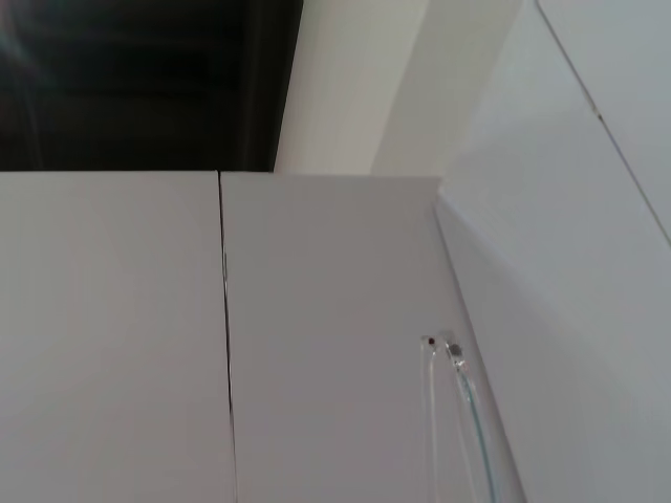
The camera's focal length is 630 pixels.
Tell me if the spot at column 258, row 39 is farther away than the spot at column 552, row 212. Yes
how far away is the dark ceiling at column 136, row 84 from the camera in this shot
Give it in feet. Roughly 8.4 feet
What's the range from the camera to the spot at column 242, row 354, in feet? Roughly 2.7 feet
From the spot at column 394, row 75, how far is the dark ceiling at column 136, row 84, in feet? Roughly 5.0 feet
